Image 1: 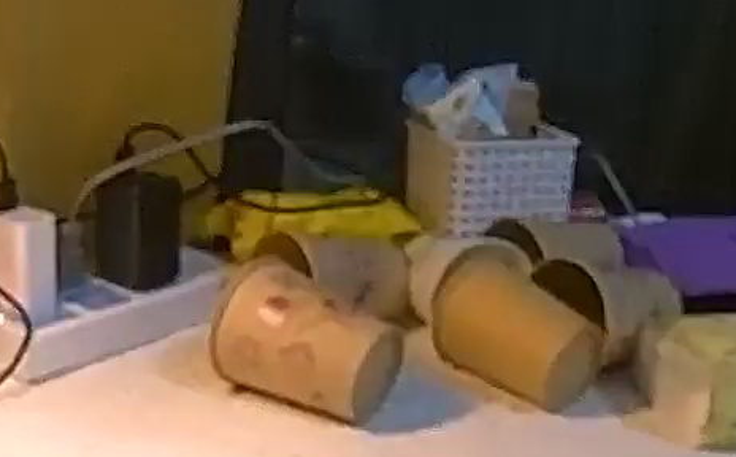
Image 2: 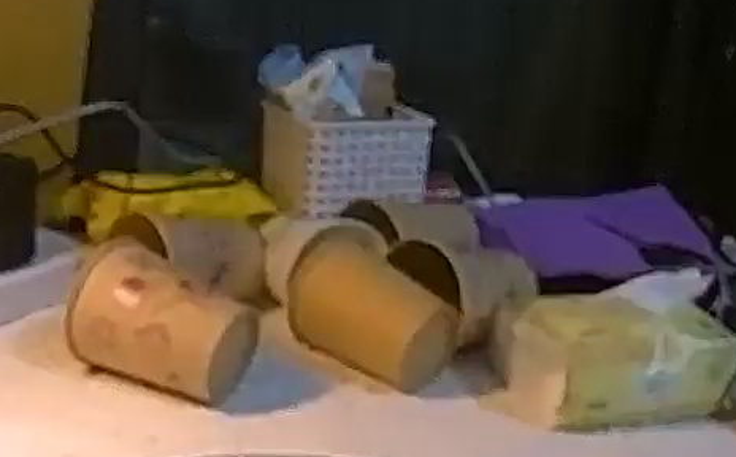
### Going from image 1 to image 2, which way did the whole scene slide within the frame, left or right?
Left

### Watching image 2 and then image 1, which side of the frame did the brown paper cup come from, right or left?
Left

